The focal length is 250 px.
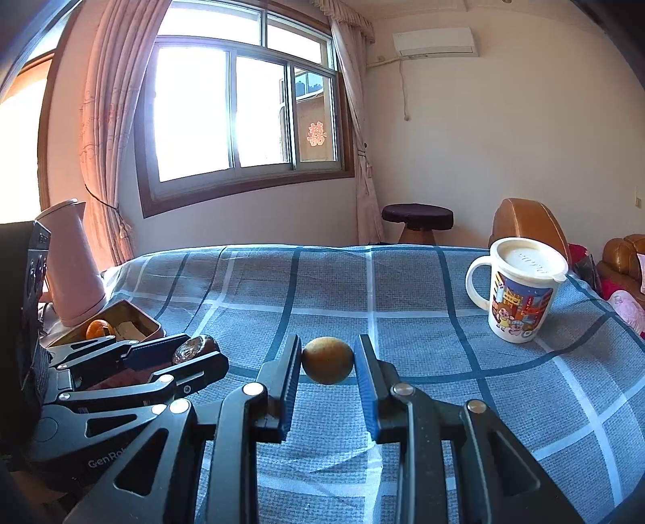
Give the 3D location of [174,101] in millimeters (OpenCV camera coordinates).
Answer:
(-825, -964, 902)

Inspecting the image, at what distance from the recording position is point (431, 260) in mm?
317

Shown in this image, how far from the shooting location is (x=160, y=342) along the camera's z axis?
0.14m

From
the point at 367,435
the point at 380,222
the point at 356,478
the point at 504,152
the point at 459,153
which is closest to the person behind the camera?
the point at 356,478

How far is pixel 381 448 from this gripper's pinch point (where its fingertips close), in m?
0.09

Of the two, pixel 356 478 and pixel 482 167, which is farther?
pixel 482 167

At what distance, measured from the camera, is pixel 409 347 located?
240 mm

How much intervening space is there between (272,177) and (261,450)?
160.7 centimetres

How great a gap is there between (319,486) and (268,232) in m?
1.58

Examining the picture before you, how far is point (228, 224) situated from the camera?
1.33 meters

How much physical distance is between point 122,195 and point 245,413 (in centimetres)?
122.7

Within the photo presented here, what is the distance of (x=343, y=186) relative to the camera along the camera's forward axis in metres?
2.13

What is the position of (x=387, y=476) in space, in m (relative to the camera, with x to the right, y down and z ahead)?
(0.040, 0.126, 0.116)

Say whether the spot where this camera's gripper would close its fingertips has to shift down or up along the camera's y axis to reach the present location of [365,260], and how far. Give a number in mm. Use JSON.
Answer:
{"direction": "up", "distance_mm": 60}

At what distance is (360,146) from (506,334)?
2.27 m

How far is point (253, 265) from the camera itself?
0.36m

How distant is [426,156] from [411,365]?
230.3 cm

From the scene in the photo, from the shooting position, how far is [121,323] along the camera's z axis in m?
0.27

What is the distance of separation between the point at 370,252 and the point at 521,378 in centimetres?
25.1

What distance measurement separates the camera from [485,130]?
1.52 m

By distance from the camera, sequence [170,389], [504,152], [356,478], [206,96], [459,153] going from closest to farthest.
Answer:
[170,389]
[356,478]
[206,96]
[504,152]
[459,153]

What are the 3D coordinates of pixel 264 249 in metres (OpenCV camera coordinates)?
(-0.093, -0.044, 0.371)

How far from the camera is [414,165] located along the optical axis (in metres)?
2.08

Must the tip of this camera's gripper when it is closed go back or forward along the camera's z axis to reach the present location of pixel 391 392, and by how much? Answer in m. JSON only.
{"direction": "back", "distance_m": 0.053}

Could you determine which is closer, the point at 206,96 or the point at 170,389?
the point at 170,389

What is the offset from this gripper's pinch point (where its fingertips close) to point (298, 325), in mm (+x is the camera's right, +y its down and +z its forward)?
(-32, 20, 157)

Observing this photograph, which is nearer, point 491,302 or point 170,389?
point 170,389
